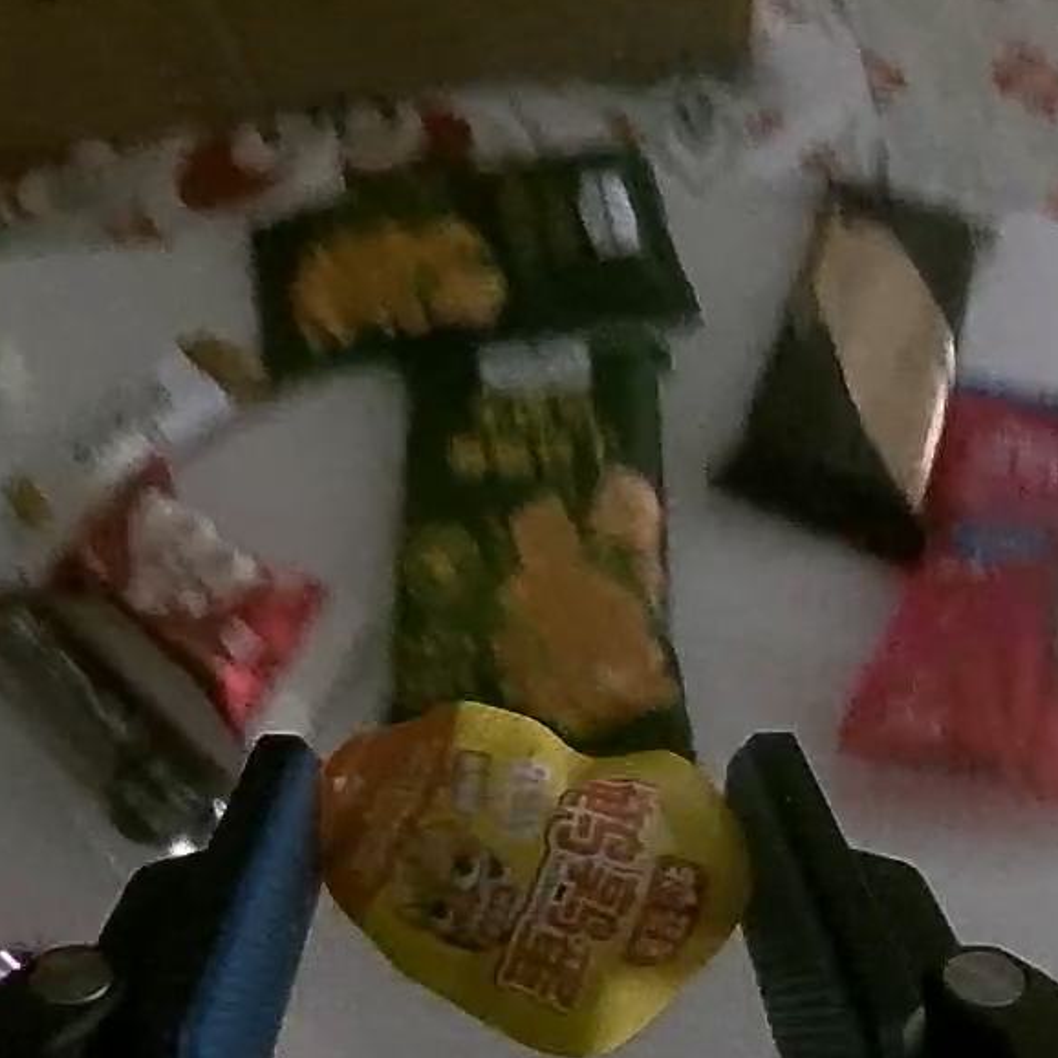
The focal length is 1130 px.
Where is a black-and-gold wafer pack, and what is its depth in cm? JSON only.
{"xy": [866, 368], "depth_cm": 20.0}
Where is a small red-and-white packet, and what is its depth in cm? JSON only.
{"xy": [185, 597], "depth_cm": 18.3}
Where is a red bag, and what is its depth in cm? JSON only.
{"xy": [1038, 625], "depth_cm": 16.4}
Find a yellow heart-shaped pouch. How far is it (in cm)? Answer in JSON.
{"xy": [540, 881], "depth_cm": 10.3}
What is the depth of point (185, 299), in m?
0.244
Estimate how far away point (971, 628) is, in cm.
16.7
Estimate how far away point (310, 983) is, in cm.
16.2
